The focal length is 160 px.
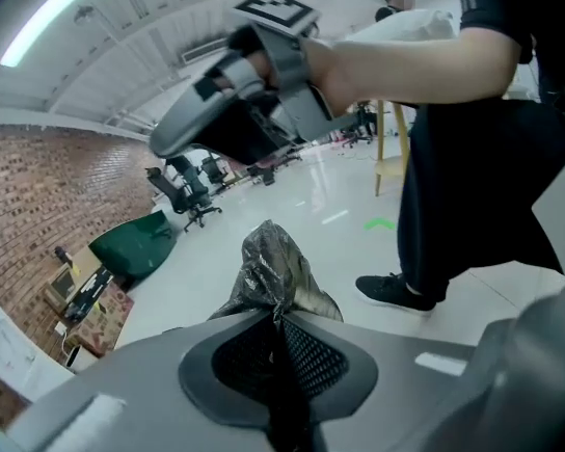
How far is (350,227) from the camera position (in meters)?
0.88

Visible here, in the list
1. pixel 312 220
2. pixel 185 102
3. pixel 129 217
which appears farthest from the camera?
pixel 129 217

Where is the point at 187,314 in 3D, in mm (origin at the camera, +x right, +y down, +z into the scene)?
(-539, 502, 725)

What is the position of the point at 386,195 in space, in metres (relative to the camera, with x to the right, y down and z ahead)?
(0.742, -0.221, 1.011)

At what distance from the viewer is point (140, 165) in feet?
8.91

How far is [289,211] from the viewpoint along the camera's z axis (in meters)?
1.39

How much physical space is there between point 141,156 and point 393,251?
488.3cm

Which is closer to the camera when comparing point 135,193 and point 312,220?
point 312,220

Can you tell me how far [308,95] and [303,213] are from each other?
115.0 centimetres

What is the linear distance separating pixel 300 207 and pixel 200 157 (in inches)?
173.32

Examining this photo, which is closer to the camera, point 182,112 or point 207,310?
point 182,112

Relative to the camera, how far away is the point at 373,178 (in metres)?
1.35

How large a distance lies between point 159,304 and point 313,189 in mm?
1732

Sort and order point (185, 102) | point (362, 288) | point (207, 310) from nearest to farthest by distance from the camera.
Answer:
point (185, 102) → point (362, 288) → point (207, 310)

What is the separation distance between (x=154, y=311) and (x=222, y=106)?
134.2 centimetres

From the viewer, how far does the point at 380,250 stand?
651 mm

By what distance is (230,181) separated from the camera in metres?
4.55

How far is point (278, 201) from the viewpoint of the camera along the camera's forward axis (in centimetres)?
173.4

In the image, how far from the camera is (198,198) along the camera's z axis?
208.9 centimetres

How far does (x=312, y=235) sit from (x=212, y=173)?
430.7 centimetres

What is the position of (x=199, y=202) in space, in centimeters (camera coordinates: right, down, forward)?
(-124.9, -37.7, 220.1)

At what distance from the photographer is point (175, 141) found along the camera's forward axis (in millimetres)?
105

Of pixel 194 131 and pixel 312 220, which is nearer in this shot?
pixel 194 131
